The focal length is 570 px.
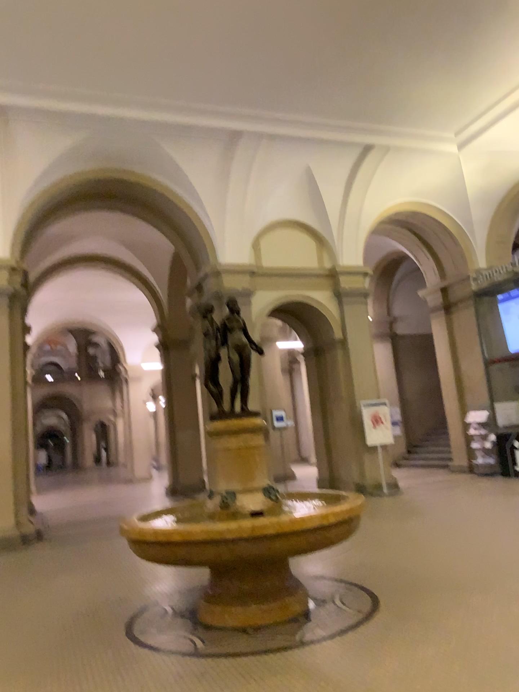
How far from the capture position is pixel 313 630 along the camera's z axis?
3873 mm

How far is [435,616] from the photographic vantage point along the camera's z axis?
3811 millimetres

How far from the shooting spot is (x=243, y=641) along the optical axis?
12.5 ft

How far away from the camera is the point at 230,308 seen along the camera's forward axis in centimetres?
488

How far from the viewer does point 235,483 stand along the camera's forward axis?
465 cm

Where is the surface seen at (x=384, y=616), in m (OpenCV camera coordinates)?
(0.85, 1.89, 3.90)

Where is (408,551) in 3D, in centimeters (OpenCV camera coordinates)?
(129, 183, 494)

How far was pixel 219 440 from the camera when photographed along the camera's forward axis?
4.60m

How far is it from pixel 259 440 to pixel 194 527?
114 centimetres

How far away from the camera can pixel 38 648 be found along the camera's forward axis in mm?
3865

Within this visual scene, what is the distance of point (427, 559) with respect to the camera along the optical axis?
186 inches

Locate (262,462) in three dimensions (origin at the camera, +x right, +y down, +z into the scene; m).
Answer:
(0.03, 1.02, 4.72)

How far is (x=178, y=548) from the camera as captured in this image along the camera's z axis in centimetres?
377

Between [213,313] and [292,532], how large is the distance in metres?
1.92
